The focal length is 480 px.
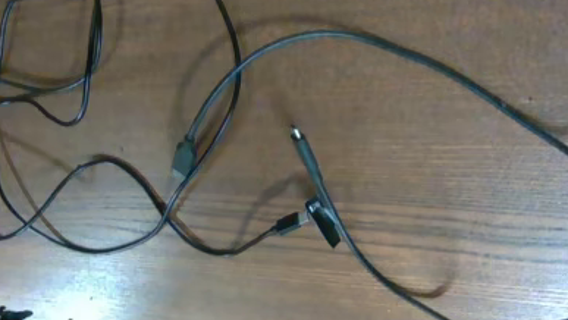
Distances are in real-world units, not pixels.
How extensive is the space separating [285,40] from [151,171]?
13.7 cm

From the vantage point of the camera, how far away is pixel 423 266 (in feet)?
1.01

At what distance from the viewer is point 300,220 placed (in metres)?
0.32

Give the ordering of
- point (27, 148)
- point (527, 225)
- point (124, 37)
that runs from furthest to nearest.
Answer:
point (27, 148) → point (124, 37) → point (527, 225)

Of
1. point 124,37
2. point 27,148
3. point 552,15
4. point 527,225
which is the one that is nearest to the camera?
point 552,15

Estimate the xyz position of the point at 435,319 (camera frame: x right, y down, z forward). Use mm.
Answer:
(97, 103, 312)

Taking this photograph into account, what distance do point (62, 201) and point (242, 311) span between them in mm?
172

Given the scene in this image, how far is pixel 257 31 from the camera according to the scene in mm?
303

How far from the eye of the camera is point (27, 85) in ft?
1.19

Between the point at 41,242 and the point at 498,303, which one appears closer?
the point at 498,303

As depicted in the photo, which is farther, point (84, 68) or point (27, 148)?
point (27, 148)

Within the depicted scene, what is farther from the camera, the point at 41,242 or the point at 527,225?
the point at 41,242

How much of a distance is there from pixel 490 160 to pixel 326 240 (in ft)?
0.36

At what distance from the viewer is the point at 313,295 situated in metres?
0.33

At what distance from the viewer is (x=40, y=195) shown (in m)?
0.38

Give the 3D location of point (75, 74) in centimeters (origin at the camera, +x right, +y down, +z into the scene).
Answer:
(-15.6, -6.4, 34.8)

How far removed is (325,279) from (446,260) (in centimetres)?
8.0

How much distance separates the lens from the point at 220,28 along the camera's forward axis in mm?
309

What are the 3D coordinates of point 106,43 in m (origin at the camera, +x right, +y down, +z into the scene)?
(-0.127, -0.083, 0.334)

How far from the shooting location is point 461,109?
0.28m

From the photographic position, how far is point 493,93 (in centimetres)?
27.4

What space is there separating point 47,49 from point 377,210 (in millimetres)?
268

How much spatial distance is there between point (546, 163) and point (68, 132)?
1.074 ft
